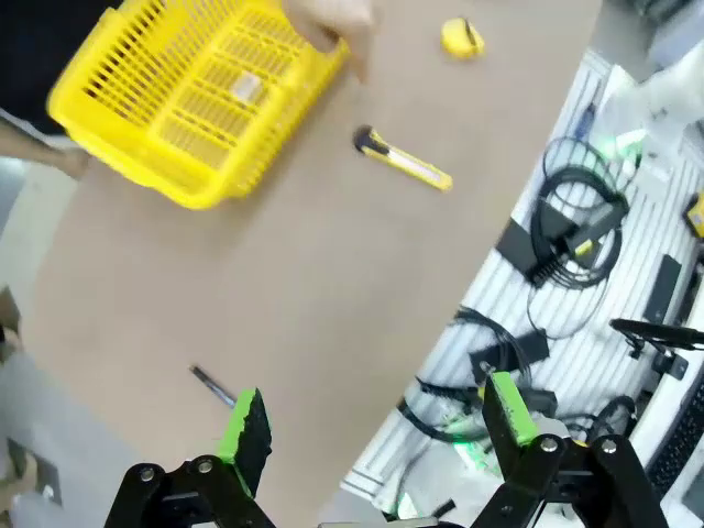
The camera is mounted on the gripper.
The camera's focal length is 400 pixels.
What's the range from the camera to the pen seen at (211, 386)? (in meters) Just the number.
0.516
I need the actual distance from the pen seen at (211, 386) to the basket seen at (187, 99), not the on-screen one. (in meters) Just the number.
0.415
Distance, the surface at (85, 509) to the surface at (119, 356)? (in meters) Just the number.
1.701
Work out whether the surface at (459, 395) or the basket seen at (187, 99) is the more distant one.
surface at (459, 395)
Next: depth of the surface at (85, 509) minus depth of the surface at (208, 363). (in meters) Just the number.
0.878
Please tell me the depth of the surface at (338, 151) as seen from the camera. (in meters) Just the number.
0.524
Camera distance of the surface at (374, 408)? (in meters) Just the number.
0.522
